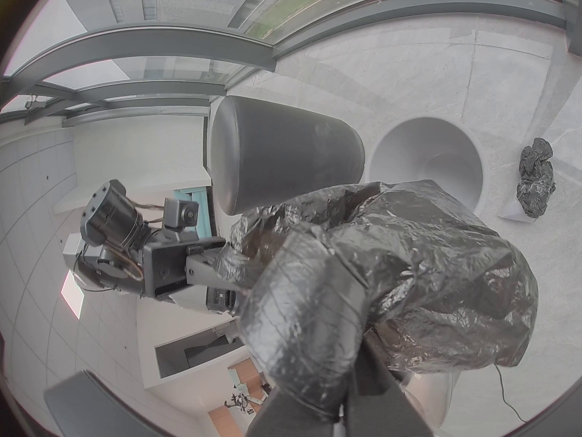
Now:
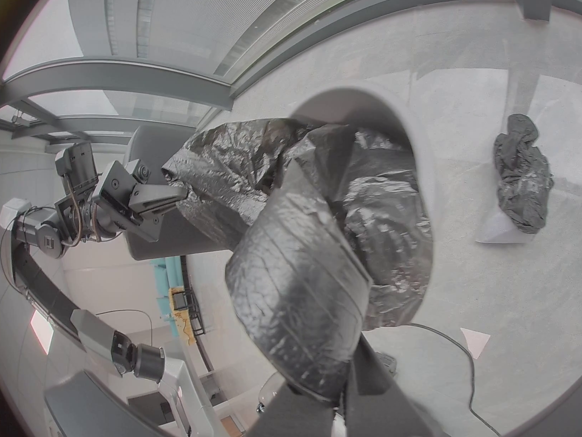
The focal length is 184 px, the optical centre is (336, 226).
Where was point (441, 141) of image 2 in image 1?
[485, 140]
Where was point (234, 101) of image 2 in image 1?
[277, 62]
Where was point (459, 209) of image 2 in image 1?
[490, 192]
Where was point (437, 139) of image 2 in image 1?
[482, 139]
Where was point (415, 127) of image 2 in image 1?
[485, 163]
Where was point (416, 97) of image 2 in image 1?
[471, 101]
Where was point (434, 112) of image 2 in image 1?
[483, 117]
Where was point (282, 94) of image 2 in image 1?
[340, 65]
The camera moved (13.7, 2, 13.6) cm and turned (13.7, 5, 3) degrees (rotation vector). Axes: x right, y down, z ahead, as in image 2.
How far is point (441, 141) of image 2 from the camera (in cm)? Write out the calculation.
Match in image 1: (485, 140)
Lens distortion: too large to triangulate
Depth by eye ~ 29.6 cm
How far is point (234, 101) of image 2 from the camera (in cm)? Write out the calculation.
Match in image 1: (277, 62)
Lens distortion: too large to triangulate
Depth by eye ~ 96.1 cm
